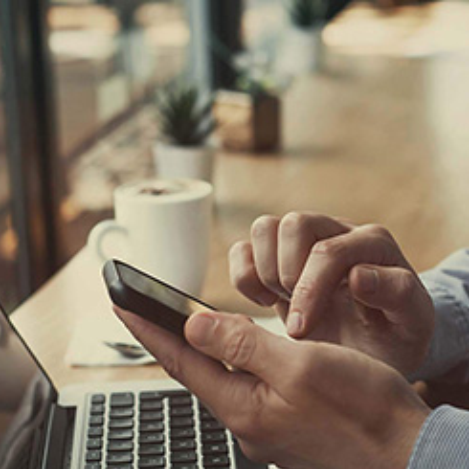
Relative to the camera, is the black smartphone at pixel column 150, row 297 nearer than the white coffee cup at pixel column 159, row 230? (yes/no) yes
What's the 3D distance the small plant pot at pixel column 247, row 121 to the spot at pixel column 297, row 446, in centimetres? 105.3 cm
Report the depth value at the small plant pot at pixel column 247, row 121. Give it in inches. 75.0 in
